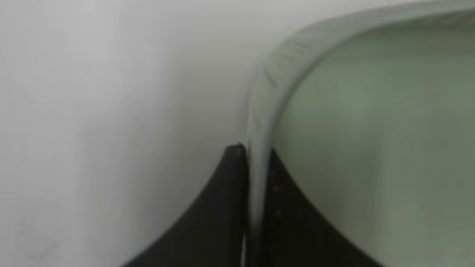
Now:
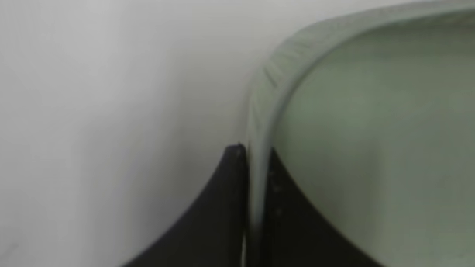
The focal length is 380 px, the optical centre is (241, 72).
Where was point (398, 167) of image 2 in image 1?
[431, 170]
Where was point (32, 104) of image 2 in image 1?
[72, 107]
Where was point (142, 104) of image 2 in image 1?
[179, 107]
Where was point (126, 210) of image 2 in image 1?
[162, 211]
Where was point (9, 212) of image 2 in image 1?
[50, 213]
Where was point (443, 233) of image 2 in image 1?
[472, 234]
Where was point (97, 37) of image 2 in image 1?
[135, 42]
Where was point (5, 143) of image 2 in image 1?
[47, 145]
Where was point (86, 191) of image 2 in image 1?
[124, 192]
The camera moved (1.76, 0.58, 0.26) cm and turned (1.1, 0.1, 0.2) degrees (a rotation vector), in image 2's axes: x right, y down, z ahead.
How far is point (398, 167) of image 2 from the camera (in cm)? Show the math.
Same point in image 1: (431, 170)
Lens distortion: small
With the camera's turn undone = (431, 170) rotated by (-1.1, -0.1, -0.2) degrees = (432, 177)
Disparity in x = 432 - 398 = 34 px
Pixels from centre = 432 - 241 = 191 px
Depth = (focal length * move right - pixels from centre * move ahead) / disparity = (380 * 1.76 - 191 * 0.26) / 34 = (668.8 - 49.66) / 34 = 619.14 / 34 = 18.2 cm
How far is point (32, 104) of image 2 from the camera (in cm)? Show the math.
Same point in image 1: (72, 107)
Lens distortion: small
With the camera's turn undone = (72, 107) rotated by (-1.1, -0.1, -0.2) degrees = (71, 115)
Disparity in x = 71 - 32 = 39 px
Pixels from centre = 71 - 241 = -170 px
Depth = (focal length * move right - pixels from centre * move ahead) / disparity = (380 * 1.76 - (-170) * 0.26) / 39 = (668.8 - (-44.2)) / 39 = 713 / 39 = 18.3 cm
